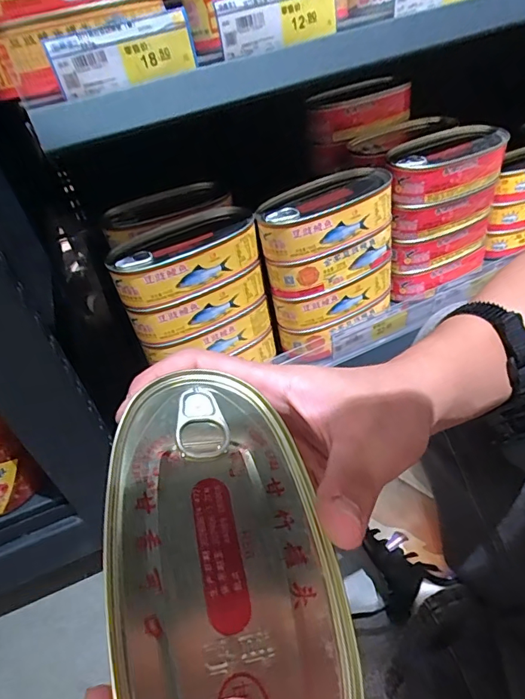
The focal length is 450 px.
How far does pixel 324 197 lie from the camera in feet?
1.476

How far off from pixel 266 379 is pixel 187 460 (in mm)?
56

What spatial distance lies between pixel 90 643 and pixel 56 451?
0.776 ft

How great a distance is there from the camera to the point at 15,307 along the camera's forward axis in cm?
31.6

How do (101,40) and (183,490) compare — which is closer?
(183,490)

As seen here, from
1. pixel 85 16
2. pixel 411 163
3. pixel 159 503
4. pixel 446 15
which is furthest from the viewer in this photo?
pixel 411 163

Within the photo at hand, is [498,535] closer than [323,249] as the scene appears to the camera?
Yes

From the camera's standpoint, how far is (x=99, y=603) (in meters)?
0.513

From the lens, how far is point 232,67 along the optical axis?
0.344 metres

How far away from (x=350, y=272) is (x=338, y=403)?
0.930 ft

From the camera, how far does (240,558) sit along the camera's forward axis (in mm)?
151

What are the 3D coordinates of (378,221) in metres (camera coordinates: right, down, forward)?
(0.115, -0.127, 0.447)

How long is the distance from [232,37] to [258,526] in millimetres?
345

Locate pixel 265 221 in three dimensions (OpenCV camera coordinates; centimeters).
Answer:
(0.3, -12.2, 42.8)

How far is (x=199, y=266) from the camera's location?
0.406 metres

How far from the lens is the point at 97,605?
51.0 centimetres

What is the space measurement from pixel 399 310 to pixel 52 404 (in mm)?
366

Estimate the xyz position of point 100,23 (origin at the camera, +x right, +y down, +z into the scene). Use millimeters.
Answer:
(-111, -223, 309)

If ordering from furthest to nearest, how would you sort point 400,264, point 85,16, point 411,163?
1. point 400,264
2. point 411,163
3. point 85,16

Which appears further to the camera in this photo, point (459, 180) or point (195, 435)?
point (459, 180)

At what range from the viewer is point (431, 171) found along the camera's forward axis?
458mm

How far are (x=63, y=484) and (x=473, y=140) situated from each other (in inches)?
21.82

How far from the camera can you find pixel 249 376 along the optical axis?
0.207m
